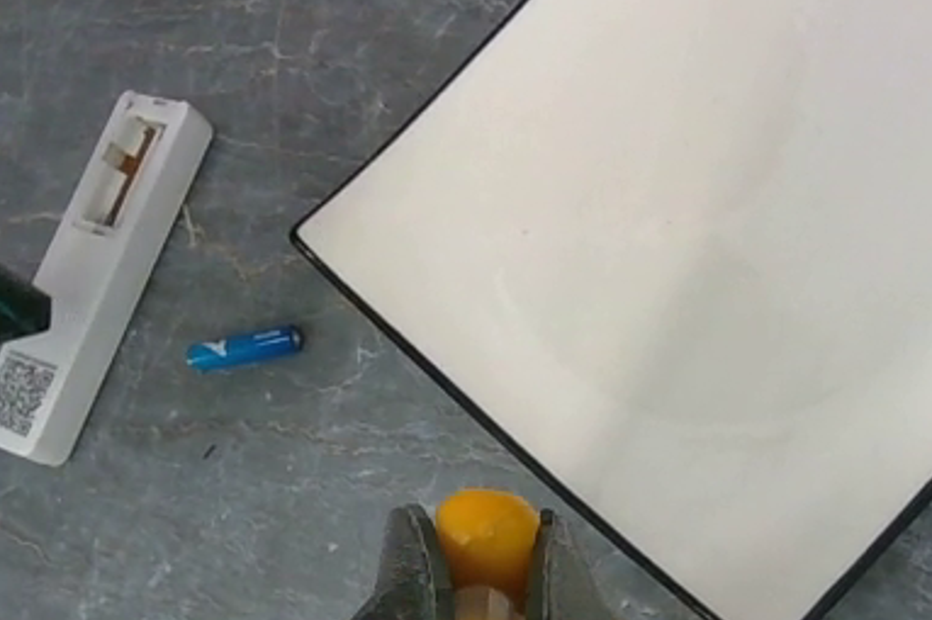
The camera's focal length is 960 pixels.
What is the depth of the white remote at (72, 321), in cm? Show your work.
Physical size: about 14.6 cm
Opposite edges: (12, 452), (175, 103)
Size in the image = sqrt((175 - 12)^2 + (452 - 103)^2) = 385 px
Distance = focal length * physical size / size in the image = 960 * 14.6 / 385 = 36.4 cm
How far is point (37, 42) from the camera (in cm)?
42.9
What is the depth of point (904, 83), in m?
0.300
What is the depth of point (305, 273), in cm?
35.4
